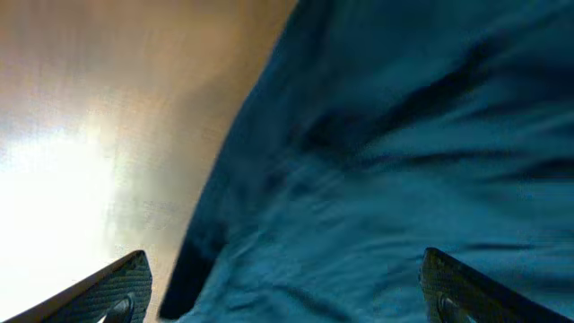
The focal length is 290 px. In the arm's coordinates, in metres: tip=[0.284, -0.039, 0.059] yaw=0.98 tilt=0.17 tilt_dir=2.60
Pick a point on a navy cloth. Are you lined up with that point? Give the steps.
Navy cloth: pixel (397, 152)
Going straight down, the gripper lands at: (287, 186)
Gap right in the image ≈ 0.059 m
Gap up in the image ≈ 0.020 m
Image right, in the arm's axes = (cos(yaw), sin(yaw)) = (cos(0.98), sin(0.98)) = (0.557, 0.830)
Image up, in the arm's axes = (-sin(yaw), cos(yaw)) = (-0.830, 0.557)
Move = gap right × image right + gap up × image up = 0.059 × (0.557, 0.830) + 0.020 × (-0.830, 0.557) = (0.016, 0.060) m
New position = tip + move = (0.284, -0.039) + (0.016, 0.060) = (0.300, 0.021) m
Distance to move = √(0.016² + 0.060²) = 0.062 m
Lined up (within 0.02 m)? 0.062 ≥ 0.02, so no
